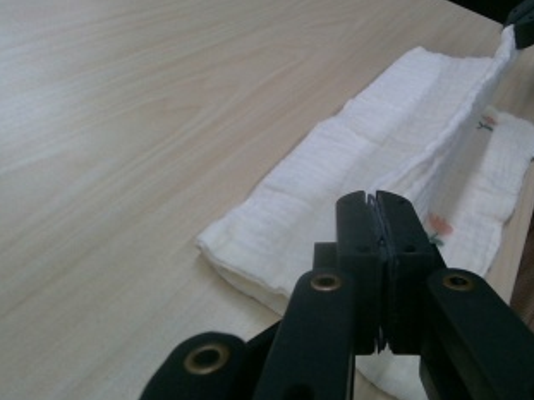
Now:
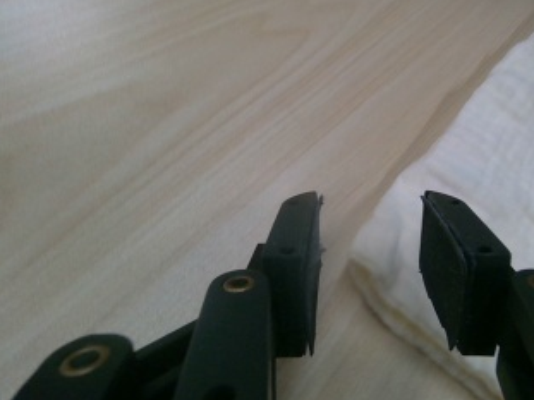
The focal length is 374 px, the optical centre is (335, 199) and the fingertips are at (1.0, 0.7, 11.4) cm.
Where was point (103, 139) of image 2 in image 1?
[39, 189]
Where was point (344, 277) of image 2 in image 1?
[199, 260]
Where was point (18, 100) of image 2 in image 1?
out of view
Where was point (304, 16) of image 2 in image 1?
[198, 97]
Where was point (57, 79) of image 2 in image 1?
[10, 154]
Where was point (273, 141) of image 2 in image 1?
[165, 180]
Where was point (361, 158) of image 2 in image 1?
[229, 185]
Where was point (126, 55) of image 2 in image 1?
[62, 134]
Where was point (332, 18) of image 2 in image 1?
[219, 96]
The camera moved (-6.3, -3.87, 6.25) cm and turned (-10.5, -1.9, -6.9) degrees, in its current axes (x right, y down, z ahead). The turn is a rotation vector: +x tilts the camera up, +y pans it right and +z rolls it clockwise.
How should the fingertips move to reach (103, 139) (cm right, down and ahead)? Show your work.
In image 1: (39, 189)
Lens distortion: small
Without the rotation = (39, 189) rotated by (10.5, 1.9, 6.9) degrees = (58, 85)
Disparity in y = 85 − 139 = -54 px
Pixels from centre = 85 − 199 = -114 px
Depth = (focal length × move down − pixels from centre × move ahead) / disparity = (374 × (-3.87) − (-114) × 6.25) / (-54) = (-1447.38 − (-712.5)) / (-54) = -734.88 / (-54) = 13.6 cm
Right of the camera = (x − centre x) × depth / focal length = (103 − 335) × 13.6 / 374 = -8.4 cm
Down from the camera = (y − centre y) × depth / focal length = (139 − 199) × 13.6 / 374 = -2.2 cm
From the fingertips = (right, down, depth) − fingertips = (-8.4, -2.2, 13.6) − (1.0, 0.7, 11.4) = (-9.4, -2.9, 2.2) cm
If I closed now, would that point be between the fingertips? no
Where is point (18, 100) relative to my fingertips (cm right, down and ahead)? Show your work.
In image 1: out of view, so can't triangulate
Depth by eye ≈ 13.1 cm
Right of the camera = (x − centre x) × depth / focal length = (18 − 335) × 13.1 / 374 = -11.1 cm
Down from the camera = (y − centre y) × depth / focal length = (100 − 199) × 13.1 / 374 = -3.5 cm
From the fingertips = (right, down, depth) − fingertips = (-11.1, -3.5, 13.1) − (1.0, 0.7, 11.4) = (-12.1, -4.2, 1.7) cm
If I closed now, would that point be between the fingertips? no
